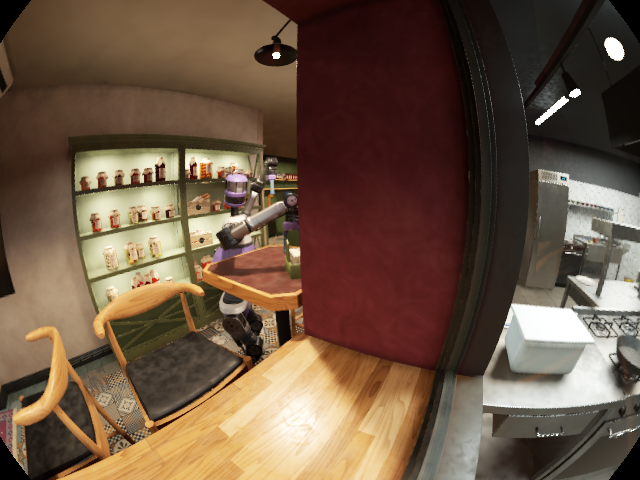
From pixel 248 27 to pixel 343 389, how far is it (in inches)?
84.09

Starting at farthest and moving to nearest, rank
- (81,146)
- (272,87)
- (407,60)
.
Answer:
(272,87)
(81,146)
(407,60)

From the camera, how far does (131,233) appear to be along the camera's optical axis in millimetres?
1739

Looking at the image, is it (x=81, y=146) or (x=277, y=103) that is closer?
(x=81, y=146)

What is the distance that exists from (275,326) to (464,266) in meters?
2.316

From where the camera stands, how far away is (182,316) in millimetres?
2056

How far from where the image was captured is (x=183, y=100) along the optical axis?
197.0 cm

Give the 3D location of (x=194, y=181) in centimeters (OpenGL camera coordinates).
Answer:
(-131.3, 61.2, -206.4)

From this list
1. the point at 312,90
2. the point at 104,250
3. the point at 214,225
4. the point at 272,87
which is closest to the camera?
the point at 312,90

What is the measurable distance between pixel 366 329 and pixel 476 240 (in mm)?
401

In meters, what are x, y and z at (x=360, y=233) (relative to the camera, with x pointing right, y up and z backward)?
(0.106, 0.017, -0.583)

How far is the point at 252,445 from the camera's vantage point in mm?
327

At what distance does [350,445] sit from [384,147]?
68.5 cm

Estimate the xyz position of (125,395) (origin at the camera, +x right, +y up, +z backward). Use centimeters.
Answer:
(-161.9, -129.4, -105.4)

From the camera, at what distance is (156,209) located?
175.2 cm

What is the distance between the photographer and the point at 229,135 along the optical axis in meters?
2.656

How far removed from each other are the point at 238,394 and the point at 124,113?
262.4 cm

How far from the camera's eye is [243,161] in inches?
115.07

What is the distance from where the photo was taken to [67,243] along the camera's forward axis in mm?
1132

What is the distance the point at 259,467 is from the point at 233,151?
2790mm

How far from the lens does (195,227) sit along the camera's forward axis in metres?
2.423

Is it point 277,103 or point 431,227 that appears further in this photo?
point 277,103
